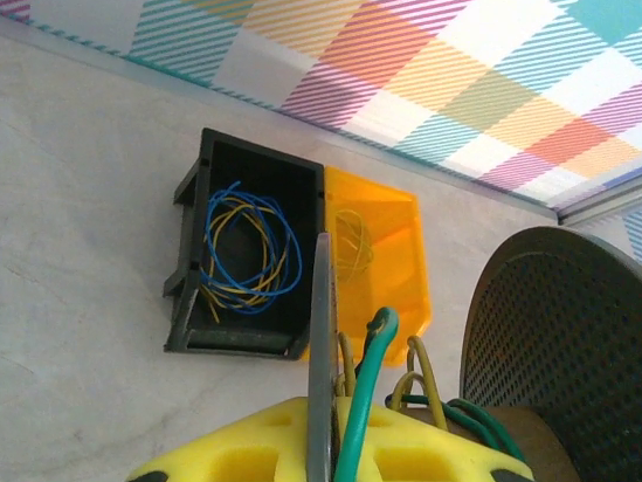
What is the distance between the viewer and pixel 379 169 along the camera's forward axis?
0.609 meters

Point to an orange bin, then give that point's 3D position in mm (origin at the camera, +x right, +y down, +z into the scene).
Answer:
(407, 270), at (91, 32, 484)

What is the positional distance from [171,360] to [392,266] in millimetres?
249

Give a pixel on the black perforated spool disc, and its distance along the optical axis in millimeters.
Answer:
[587, 364], 102 millimeters

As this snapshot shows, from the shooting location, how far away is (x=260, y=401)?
16.30 inches

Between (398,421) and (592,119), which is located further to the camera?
(592,119)

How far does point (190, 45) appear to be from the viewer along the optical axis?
1.539 feet

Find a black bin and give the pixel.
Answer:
(187, 218)

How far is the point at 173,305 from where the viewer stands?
0.399 metres

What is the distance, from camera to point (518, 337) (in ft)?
0.435

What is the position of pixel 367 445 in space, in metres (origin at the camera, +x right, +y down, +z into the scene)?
(0.007, 0.031, 0.070)

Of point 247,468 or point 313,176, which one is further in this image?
point 313,176

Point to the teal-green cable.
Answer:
[368, 358]

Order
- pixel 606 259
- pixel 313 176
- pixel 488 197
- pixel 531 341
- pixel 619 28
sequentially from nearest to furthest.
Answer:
pixel 606 259
pixel 531 341
pixel 313 176
pixel 619 28
pixel 488 197

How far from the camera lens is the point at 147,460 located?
0.350 metres

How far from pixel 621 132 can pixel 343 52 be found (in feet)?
1.416

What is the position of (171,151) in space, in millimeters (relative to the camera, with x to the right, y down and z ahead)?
(-147, -88, 452)

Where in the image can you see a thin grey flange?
(319, 294)

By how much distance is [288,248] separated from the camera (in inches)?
17.40

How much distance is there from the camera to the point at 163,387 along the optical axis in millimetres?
374

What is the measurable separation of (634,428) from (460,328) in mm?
516

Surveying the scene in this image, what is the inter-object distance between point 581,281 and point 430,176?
0.595 metres
